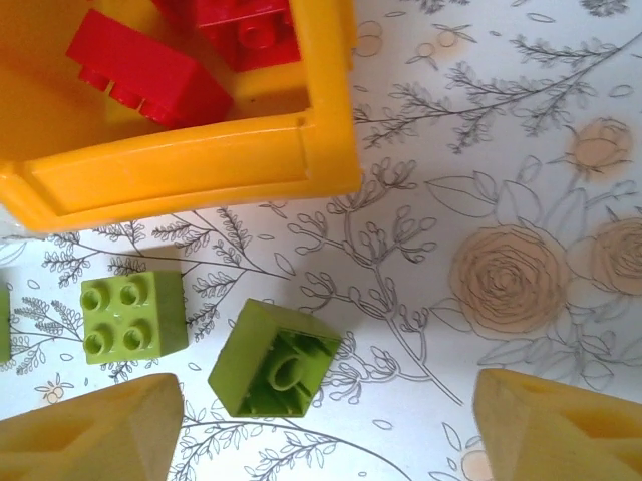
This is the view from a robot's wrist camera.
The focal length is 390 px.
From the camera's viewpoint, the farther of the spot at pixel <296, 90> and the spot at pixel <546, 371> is the spot at pixel <296, 90>.
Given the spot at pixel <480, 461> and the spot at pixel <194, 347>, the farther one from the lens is the spot at pixel <194, 347>.
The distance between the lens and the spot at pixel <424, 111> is 0.15 metres.
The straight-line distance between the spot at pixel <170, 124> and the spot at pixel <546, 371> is 0.16 metres.
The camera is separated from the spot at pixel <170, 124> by 0.14 metres.
